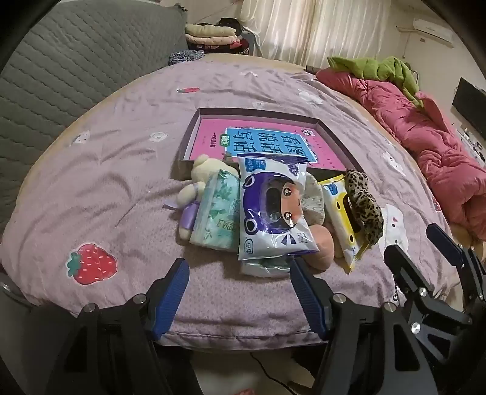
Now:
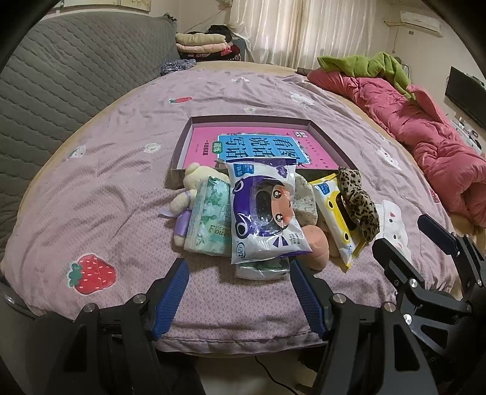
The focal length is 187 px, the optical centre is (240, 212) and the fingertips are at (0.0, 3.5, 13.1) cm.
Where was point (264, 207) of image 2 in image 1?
[273, 205]
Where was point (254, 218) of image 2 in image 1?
[264, 215]
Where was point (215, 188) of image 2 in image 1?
[225, 182]
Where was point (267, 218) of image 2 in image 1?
[276, 216]
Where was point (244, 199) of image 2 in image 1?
[254, 194]
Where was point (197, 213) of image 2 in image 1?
[205, 206]
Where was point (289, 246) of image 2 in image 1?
[297, 245]
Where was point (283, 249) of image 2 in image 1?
[291, 247]
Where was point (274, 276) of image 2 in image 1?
[279, 274]
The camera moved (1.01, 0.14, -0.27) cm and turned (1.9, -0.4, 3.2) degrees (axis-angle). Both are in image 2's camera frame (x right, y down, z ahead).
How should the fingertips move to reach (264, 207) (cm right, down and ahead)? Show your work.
Same point in image 1: (273, 205)
Lens distortion: too large to triangulate
Estimated depth ≈ 18.0 cm
Right of the camera = (x - centre x) × depth / focal length = (264 - 240) × 18.0 / 187 = 2.3 cm
Down from the camera = (y - centre y) × depth / focal length = (207 - 212) × 18.0 / 187 = -0.5 cm
Offset = (right, down, depth) - fingertips = (2.3, -0.5, 18.0) - (0.0, 3.5, 13.1) = (2.3, -4.0, 4.9) cm
Between the fingers? no
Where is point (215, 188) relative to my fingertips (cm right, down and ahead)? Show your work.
Same point in image 1: (225, 182)
Lens distortion: small
Corrected for the turn = (225, 182) rotated by (-1.9, 0.4, -3.2) degrees = (225, 189)
Parallax in x = 225 - 215 = 10 px
Pixels from centre = 225 - 240 = -15 px
Depth = (focal length × move right - pixels from centre × move ahead) / parallax = (187 × 1.01 - (-15) × (-0.27)) / 10 = (188.87 - 4.05) / 10 = 184.82 / 10 = 18.5 cm
Right of the camera = (x - centre x) × depth / focal length = (215 - 240) × 18.5 / 187 = -2.5 cm
Down from the camera = (y - centre y) × depth / focal length = (188 - 212) × 18.5 / 187 = -2.4 cm
Offset = (right, down, depth) - fingertips = (-2.5, -2.4, 18.5) - (0.0, 3.5, 13.1) = (-2.5, -5.9, 5.4) cm
Between the fingers? no
